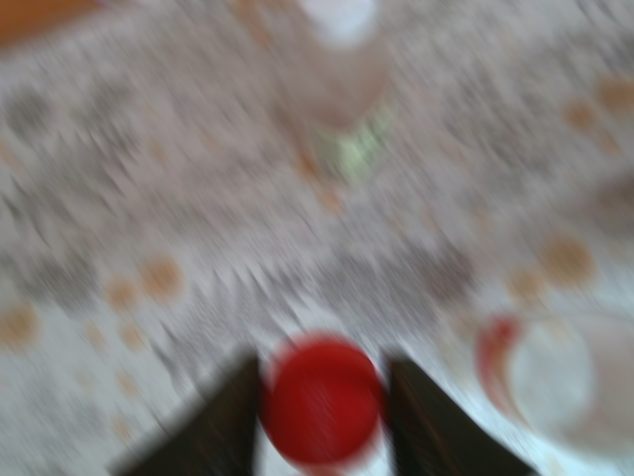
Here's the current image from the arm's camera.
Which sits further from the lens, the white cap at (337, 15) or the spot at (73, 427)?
spot at (73, 427)
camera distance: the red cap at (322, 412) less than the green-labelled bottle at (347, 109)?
yep
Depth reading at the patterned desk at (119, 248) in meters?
0.374
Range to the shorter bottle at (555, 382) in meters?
0.162
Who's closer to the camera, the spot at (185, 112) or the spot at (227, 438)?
spot at (227, 438)
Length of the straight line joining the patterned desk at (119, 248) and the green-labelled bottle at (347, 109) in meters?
0.268
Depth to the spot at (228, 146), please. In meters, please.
0.387
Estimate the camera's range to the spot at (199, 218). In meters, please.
0.373
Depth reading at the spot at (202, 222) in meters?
0.371
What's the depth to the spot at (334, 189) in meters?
0.367
